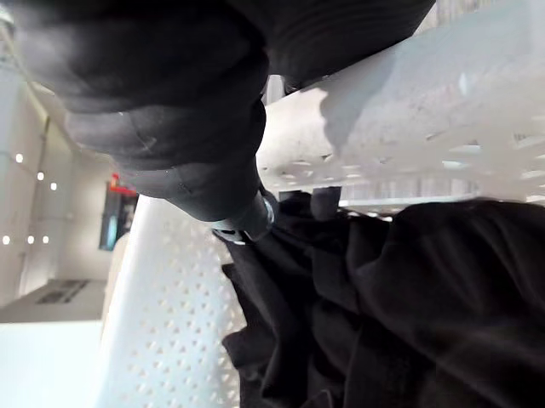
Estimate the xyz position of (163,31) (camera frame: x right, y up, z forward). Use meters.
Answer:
(-0.015, 0.026, 0.038)

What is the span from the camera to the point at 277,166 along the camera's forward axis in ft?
0.39

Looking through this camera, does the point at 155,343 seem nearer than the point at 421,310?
No

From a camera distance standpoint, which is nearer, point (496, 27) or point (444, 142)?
point (496, 27)

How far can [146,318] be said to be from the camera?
0.558ft

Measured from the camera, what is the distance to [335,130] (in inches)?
3.37

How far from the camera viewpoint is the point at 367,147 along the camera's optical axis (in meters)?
0.09

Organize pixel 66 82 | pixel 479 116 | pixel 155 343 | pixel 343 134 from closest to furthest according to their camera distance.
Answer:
pixel 66 82 < pixel 479 116 < pixel 343 134 < pixel 155 343

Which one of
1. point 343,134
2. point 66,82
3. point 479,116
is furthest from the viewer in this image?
point 343,134

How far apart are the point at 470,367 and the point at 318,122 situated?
9.7 cm

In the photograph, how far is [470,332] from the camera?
8.8cm

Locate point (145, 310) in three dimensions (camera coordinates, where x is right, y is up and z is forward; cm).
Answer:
(-7.9, -6.4, 17.0)

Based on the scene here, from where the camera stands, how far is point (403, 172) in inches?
3.72

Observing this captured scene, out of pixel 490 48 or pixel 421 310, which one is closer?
pixel 490 48

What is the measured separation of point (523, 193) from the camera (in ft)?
0.27

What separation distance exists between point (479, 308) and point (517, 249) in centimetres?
2.4

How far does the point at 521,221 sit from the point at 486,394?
0.06m

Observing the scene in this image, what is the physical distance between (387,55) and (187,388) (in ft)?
0.71

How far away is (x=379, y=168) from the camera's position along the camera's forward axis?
9.6 cm

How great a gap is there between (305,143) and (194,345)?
165mm

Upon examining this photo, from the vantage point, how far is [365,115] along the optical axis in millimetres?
76

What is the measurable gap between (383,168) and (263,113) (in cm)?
5.5

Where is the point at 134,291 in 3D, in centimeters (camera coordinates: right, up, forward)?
(-8.4, -5.1, 16.6)
